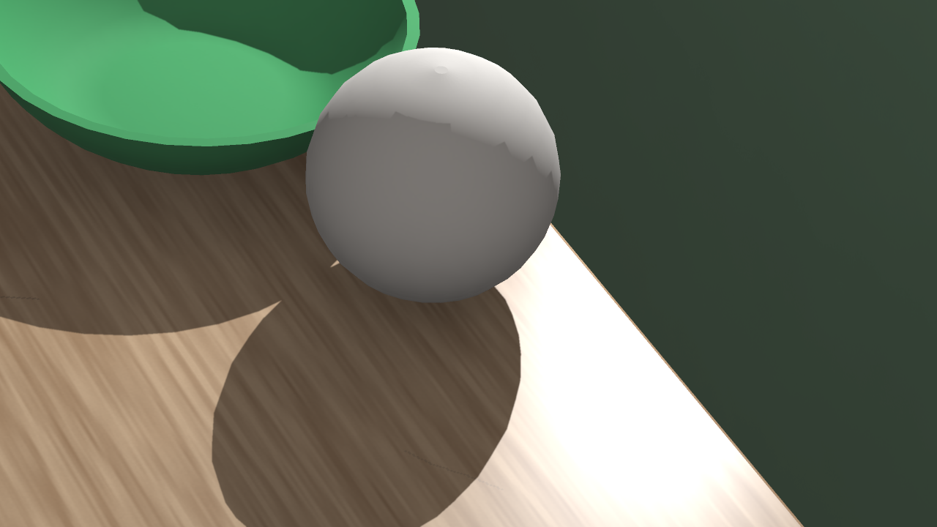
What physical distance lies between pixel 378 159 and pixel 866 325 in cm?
54.2

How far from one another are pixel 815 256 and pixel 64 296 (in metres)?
0.55

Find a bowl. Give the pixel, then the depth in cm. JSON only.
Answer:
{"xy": [192, 73], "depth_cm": 79.4}

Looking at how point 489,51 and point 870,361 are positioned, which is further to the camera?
point 489,51

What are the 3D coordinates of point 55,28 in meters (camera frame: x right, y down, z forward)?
(-0.101, -0.057, 0.794)

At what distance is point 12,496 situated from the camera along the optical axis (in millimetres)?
676

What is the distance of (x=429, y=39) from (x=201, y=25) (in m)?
0.71

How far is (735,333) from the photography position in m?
1.31

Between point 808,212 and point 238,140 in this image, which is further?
point 808,212

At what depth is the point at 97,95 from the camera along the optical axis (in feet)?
2.57

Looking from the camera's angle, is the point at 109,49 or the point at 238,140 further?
the point at 109,49

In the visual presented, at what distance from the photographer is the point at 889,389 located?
1210 mm

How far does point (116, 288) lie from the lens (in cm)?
73.3

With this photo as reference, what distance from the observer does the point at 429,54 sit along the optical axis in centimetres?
71.5

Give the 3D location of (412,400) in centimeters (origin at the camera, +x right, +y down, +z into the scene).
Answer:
(-1.2, 3.0, 70.9)

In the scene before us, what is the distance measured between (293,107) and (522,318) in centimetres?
9.0

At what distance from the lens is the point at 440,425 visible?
2.307ft

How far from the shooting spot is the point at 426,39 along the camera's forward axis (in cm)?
151.7
